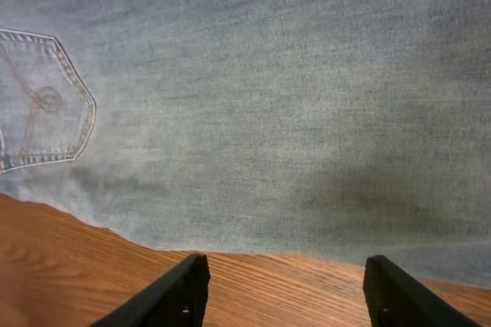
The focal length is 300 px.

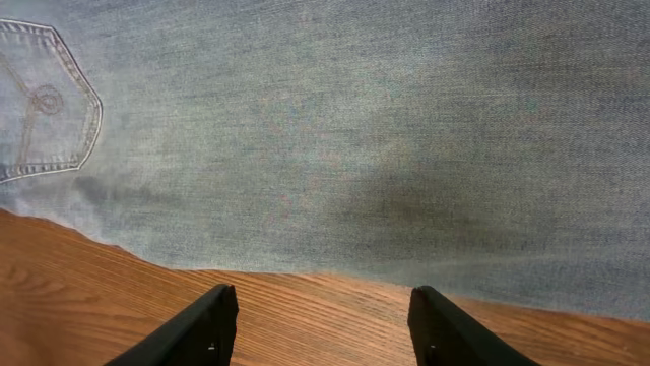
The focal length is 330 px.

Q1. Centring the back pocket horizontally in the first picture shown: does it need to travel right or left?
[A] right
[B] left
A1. A

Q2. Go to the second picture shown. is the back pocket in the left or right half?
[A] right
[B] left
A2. B

